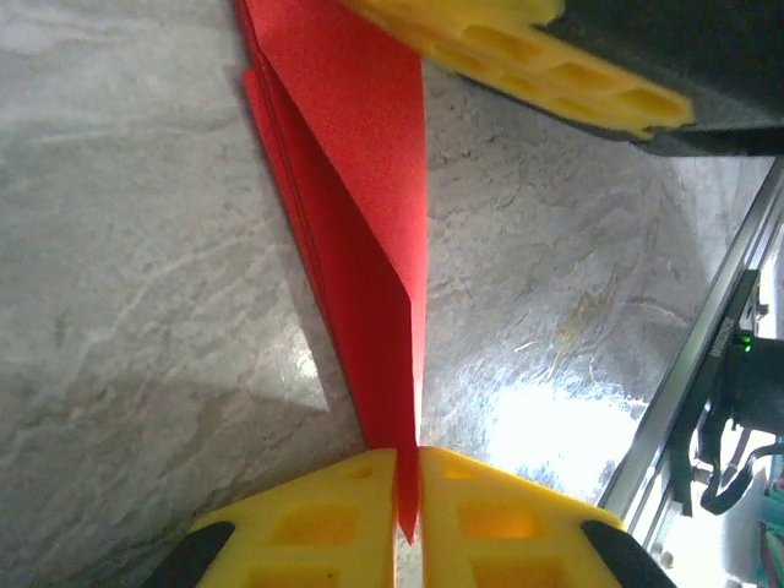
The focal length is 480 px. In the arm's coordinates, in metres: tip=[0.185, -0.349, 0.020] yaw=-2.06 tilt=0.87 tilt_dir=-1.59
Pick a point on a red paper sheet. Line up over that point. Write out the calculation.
Red paper sheet: at (333, 86)
Where the gripper would land: (378, 464)
Gap right in the image ≈ -0.014 m
Gap up in the image ≈ 0.069 m
Image right, in the arm's axes = (cos(yaw), sin(yaw)) = (cos(-2.06), sin(-2.06)) = (-0.470, -0.883)
Image up, in the arm's axes = (-sin(yaw), cos(yaw)) = (0.883, -0.470)
Move = gap right * image right + gap up * image up = -0.014 * (-0.470, -0.883) + 0.069 * (0.883, -0.470) = (0.068, -0.020) m
Target = tip + move = (0.185, -0.349) + (0.068, -0.020) = (0.253, -0.369) m
Length of the move = sqrt(0.068^2 + (-0.020)^2) = 0.071 m
Lined up to begin with (within 0.02 m)? 0.071 >= 0.02, so no
